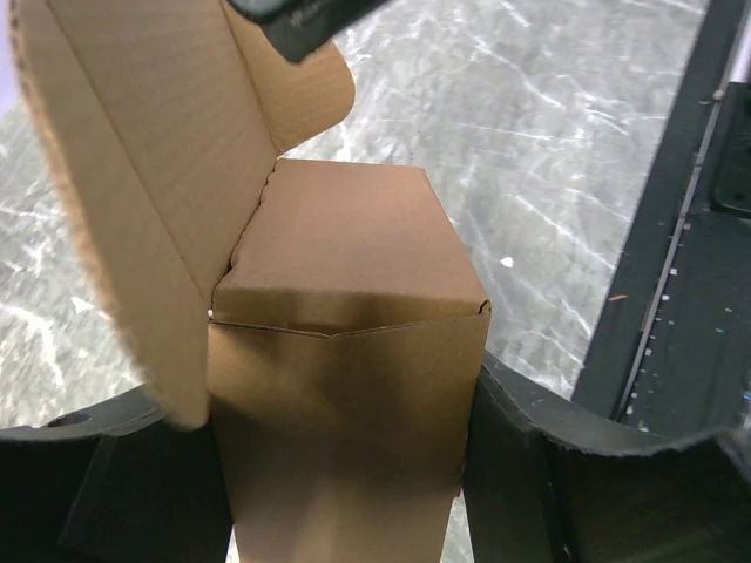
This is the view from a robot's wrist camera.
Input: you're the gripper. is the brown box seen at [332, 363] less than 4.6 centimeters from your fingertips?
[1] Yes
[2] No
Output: [2]
